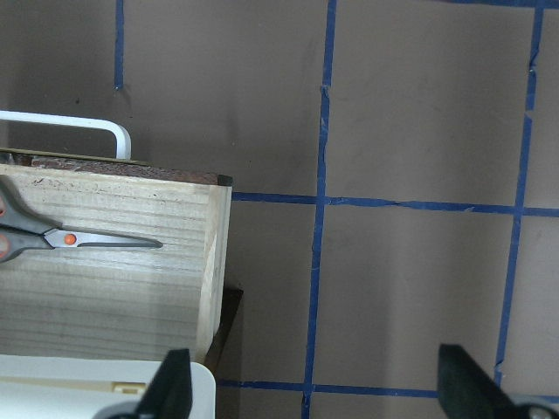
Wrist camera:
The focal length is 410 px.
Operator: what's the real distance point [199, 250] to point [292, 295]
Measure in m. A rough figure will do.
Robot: 0.17 meters.
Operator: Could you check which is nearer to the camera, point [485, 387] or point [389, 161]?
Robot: Point [485, 387].
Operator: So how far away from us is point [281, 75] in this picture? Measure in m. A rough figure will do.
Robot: 0.47 meters.
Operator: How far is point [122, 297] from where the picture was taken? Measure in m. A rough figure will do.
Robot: 0.38 meters.
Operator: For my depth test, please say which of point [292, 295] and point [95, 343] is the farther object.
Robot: Point [292, 295].
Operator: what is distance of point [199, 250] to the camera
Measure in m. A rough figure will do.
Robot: 0.37 meters.
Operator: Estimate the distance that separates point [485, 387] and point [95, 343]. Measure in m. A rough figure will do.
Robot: 0.36 meters.
